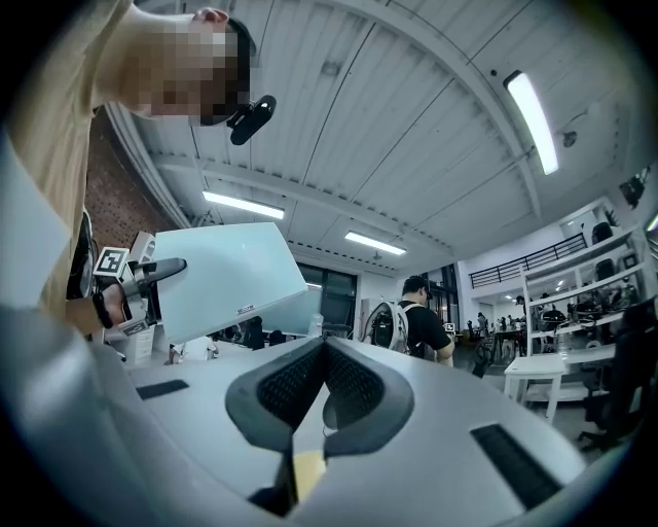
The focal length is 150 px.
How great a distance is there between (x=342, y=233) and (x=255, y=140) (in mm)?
2248

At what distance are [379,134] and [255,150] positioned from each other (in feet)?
4.746

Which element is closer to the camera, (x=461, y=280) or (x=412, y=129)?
(x=412, y=129)

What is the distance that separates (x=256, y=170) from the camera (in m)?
1.868

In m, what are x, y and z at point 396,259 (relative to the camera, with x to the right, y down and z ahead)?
(1.878, -0.037, 4.064)

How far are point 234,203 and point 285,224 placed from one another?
125.3 centimetres

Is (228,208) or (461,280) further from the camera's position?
(461,280)

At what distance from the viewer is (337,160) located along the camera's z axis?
1651 millimetres

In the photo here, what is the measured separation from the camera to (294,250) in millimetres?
3953

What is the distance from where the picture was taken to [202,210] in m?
2.815

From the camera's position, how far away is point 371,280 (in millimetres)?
4453

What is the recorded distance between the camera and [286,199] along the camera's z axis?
2.391 m

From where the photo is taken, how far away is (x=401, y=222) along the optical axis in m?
2.574

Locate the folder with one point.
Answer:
(221, 273)

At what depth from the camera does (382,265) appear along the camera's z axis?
4544mm

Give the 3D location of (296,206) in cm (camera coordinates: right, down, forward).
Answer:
(-52.9, -93.3, 254.2)

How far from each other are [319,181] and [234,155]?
1186 millimetres

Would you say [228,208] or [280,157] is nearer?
[280,157]
